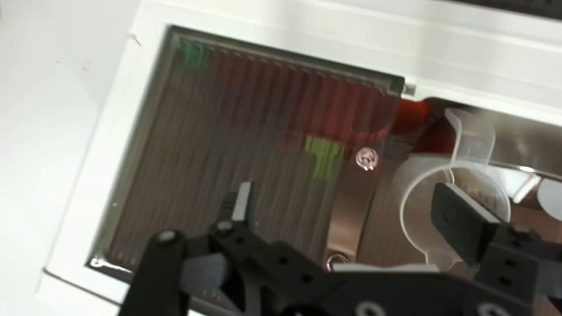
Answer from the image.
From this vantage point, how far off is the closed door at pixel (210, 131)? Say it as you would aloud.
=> Twenty-six centimetres.
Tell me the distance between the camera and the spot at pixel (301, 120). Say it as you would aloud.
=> Twenty-four centimetres.
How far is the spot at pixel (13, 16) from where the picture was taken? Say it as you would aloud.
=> Forty-three centimetres.
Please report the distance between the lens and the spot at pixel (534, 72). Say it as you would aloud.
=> Twenty-one centimetres.
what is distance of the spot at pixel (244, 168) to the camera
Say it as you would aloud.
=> Twenty-five centimetres.
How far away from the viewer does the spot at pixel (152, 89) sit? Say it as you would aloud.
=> Twenty-six centimetres.
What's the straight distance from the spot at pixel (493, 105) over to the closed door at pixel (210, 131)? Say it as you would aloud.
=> Twenty centimetres.
